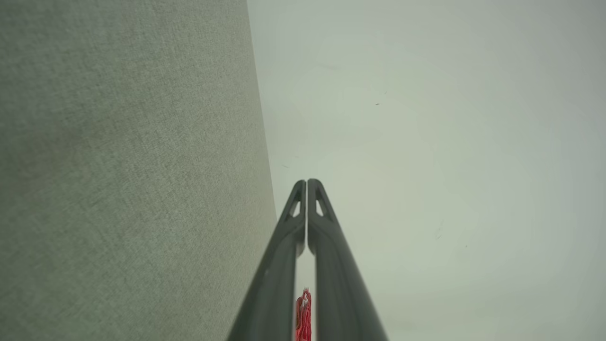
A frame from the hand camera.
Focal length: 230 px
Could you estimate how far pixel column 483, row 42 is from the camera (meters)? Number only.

0.373

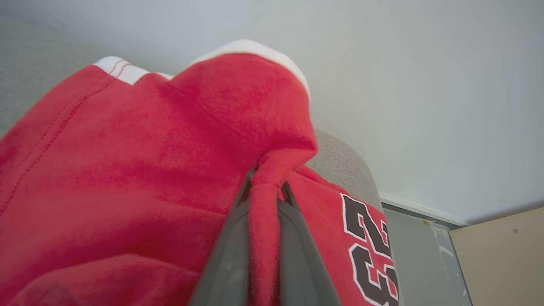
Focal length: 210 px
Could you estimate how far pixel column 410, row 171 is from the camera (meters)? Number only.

0.509

